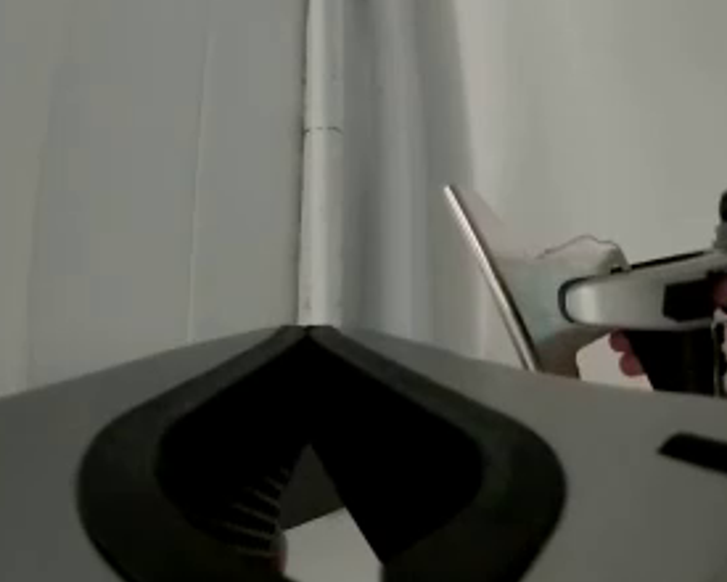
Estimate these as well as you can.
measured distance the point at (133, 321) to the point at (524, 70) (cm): 118.3
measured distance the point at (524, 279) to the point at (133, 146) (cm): 67.8
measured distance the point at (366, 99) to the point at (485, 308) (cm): 66.9
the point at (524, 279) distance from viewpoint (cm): 23.4
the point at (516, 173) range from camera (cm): 108.1
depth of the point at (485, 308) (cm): 116.2
